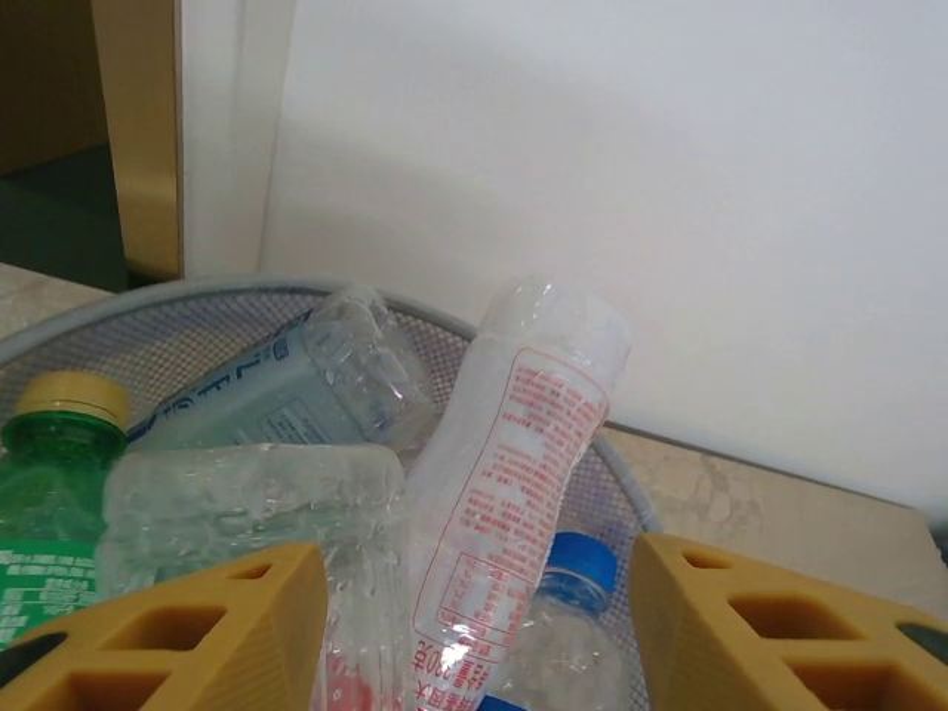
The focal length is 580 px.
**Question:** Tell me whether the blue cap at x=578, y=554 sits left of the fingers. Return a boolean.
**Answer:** false

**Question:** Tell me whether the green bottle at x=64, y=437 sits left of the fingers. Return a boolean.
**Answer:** true

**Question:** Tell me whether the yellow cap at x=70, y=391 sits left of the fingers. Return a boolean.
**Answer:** true

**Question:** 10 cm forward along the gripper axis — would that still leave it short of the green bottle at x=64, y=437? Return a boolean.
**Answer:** false

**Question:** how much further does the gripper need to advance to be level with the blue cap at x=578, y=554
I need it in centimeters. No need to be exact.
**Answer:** 10 cm or so.

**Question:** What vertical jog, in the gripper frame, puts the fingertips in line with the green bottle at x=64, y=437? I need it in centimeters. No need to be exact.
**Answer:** It's 2 cm down in the gripper's frame.

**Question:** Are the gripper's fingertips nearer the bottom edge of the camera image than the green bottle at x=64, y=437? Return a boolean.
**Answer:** True.

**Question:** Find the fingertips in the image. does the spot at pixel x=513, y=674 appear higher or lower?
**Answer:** In the image, the spot at pixel x=513, y=674 appears lower than the fingertips.

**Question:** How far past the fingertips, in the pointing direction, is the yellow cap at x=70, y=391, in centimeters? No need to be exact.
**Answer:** 8 cm in the pointing direction.

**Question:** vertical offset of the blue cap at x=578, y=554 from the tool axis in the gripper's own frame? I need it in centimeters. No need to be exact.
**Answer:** Move the gripper 10 cm down.

